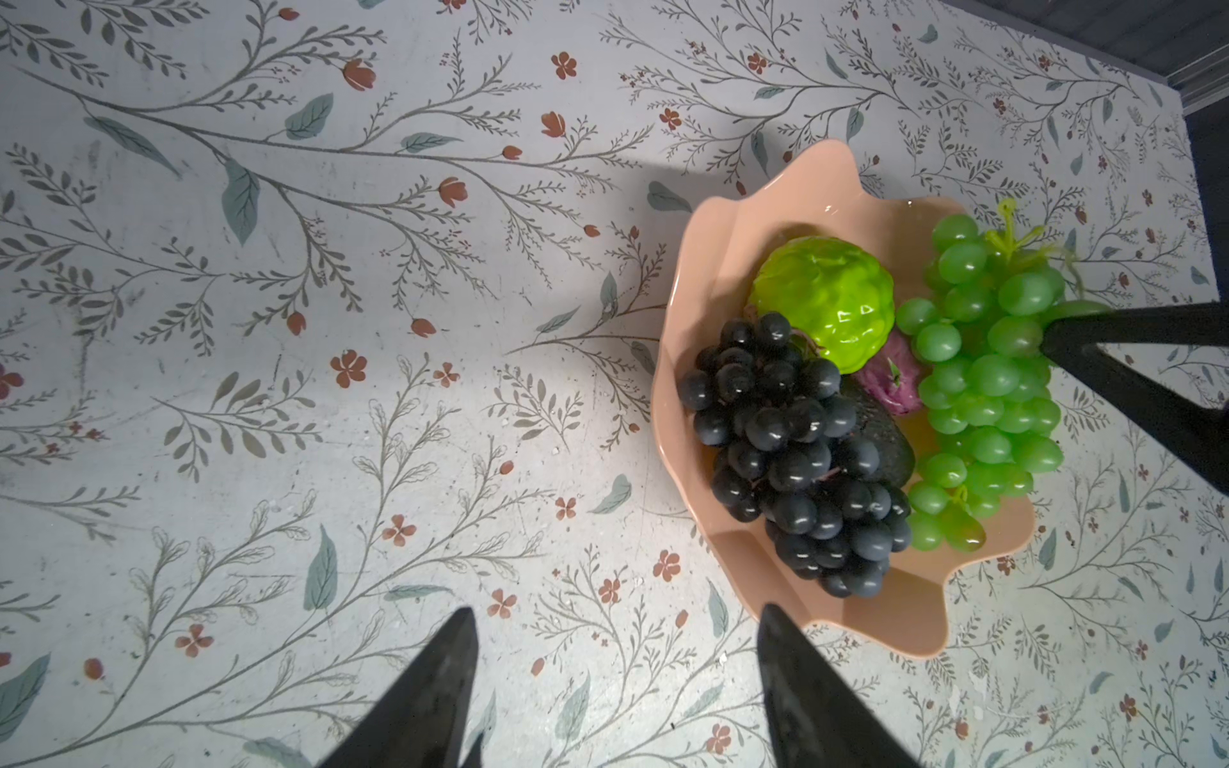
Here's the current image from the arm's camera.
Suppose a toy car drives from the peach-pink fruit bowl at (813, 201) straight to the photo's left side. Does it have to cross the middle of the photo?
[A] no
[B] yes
[B] yes
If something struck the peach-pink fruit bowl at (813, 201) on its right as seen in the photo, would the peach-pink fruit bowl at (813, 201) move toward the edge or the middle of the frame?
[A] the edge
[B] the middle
[B] the middle
